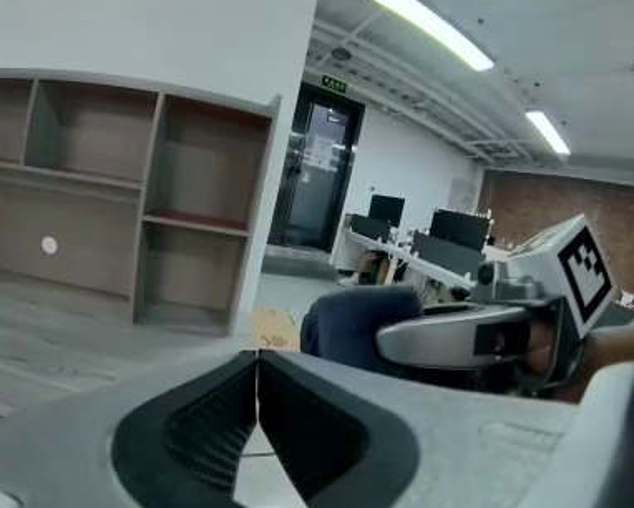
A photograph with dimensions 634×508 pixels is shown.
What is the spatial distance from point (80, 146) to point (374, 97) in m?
3.63

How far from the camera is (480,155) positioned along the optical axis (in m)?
4.37

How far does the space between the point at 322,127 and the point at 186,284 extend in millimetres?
3365

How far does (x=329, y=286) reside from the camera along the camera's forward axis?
3488mm

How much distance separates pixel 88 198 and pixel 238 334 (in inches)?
21.60

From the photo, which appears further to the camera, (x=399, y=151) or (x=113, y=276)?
(x=399, y=151)

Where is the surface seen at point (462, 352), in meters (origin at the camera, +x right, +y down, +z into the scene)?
(0.090, 0.061, 0.147)

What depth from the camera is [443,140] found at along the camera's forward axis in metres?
4.27

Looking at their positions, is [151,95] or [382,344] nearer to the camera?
[382,344]

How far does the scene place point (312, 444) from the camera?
80mm

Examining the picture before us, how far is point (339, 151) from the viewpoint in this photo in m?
3.61

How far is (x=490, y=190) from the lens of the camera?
475.7 centimetres

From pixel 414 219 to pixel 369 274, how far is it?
144.6 cm

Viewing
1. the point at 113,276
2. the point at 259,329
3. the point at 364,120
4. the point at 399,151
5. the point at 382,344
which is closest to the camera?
the point at 382,344

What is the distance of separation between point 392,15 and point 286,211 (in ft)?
8.70

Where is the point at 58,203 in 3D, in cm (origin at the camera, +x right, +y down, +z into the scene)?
(-67.4, -12.1, 43.9)

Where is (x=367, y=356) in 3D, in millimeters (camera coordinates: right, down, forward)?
(33, 65, 159)

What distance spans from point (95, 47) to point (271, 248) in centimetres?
320.3

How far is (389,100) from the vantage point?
3272 millimetres

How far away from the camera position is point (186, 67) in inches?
19.25

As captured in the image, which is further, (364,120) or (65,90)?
(364,120)

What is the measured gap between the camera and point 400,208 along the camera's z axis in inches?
122.24

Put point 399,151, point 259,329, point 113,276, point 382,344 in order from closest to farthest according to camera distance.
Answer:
1. point 382,344
2. point 113,276
3. point 259,329
4. point 399,151
